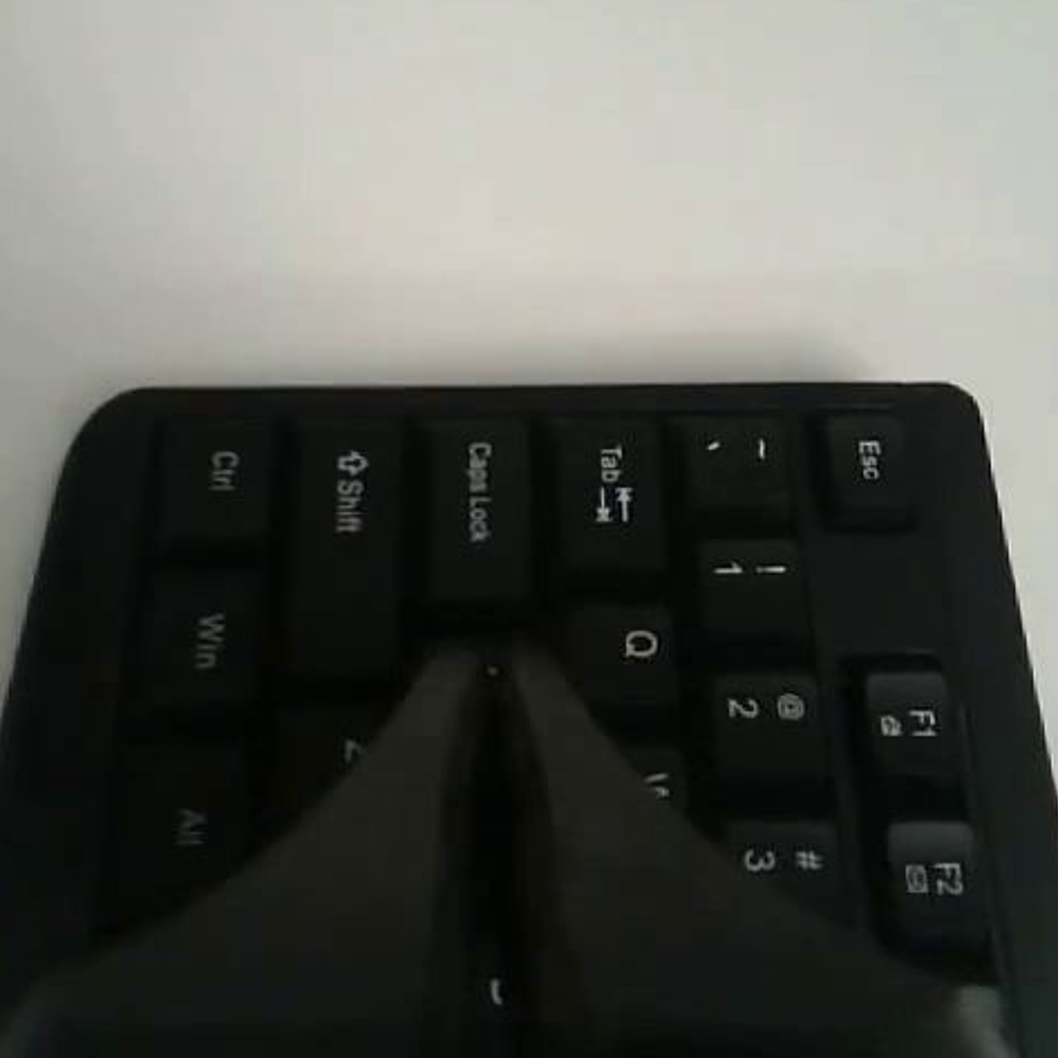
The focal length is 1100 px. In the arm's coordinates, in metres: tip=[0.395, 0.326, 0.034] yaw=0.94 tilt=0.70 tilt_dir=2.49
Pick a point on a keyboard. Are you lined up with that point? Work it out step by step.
Keyboard: at (761, 575)
Where the gripper would land if lowered straight down: (474, 805)
Offset right in the picture ~ 0.039 m
Offset up in the picture ~ 0.030 m
Picture right, in the arm's axes = (cos(yaw), sin(yaw)) = (cos(0.94), sin(0.94)) = (0.590, 0.808)
Picture up, in the arm's axes = (-sin(yaw), cos(yaw)) = (-0.808, 0.590)
Move = offset right * picture right + offset up * picture up = 0.039 * (0.590, 0.808) + 0.030 * (-0.808, 0.590) = (-0.001, 0.049) m
Target = tip + move = (0.395, 0.326) + (-0.001, 0.049) = (0.394, 0.375) m
Length of the move = sqrt((-0.001)**2 + 0.049**2) = 0.049 m
Lined up (within 0.02 m)? 0.049 >= 0.02, so no
